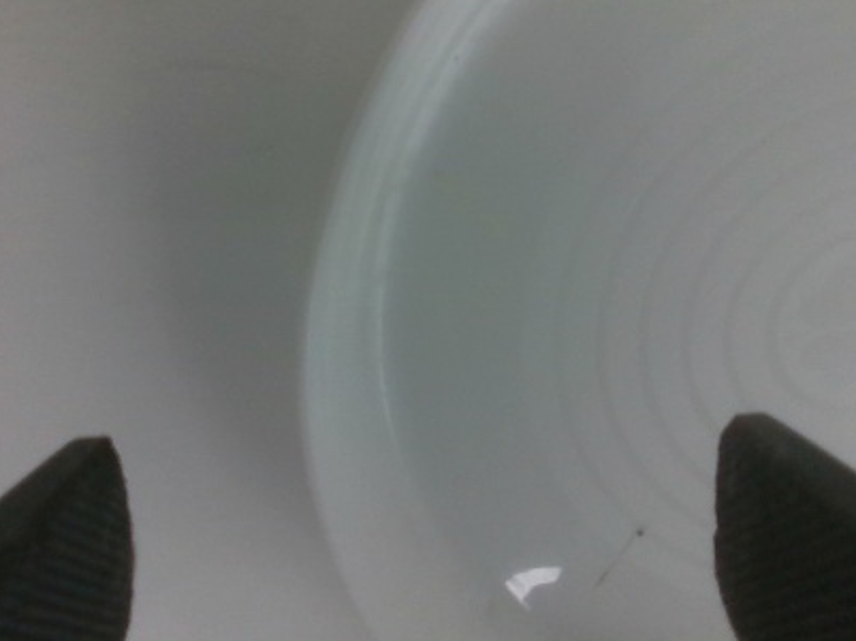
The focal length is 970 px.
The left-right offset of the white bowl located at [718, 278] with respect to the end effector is 4.7 cm right.
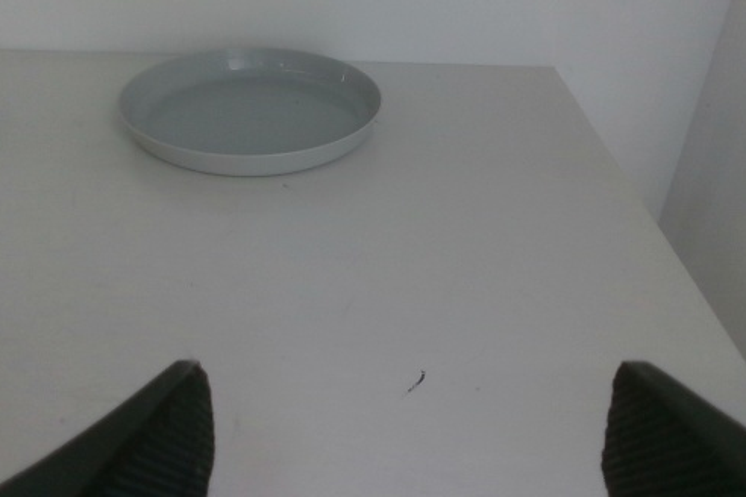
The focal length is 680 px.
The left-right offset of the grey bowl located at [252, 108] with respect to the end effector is 10.5 cm left.
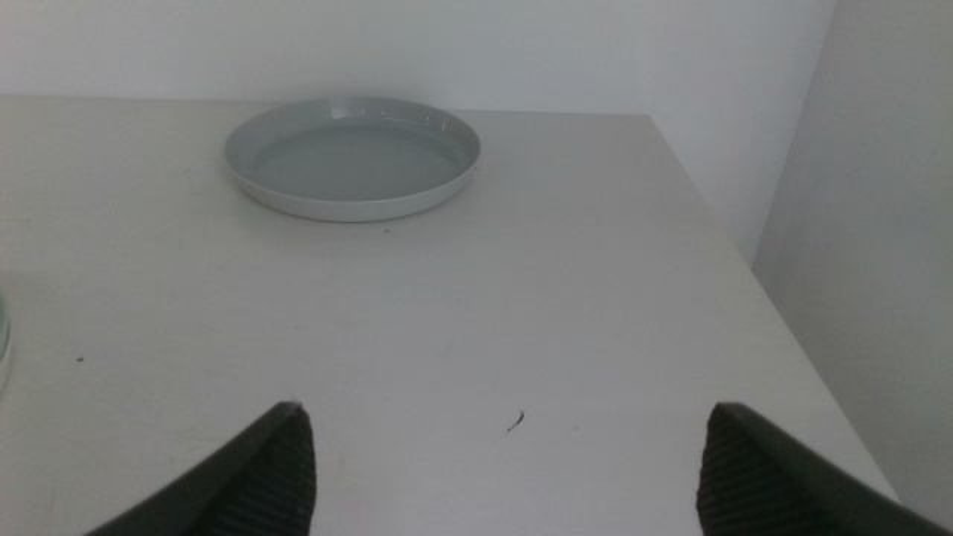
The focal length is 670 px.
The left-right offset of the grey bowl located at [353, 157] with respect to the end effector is 10.5 cm left.
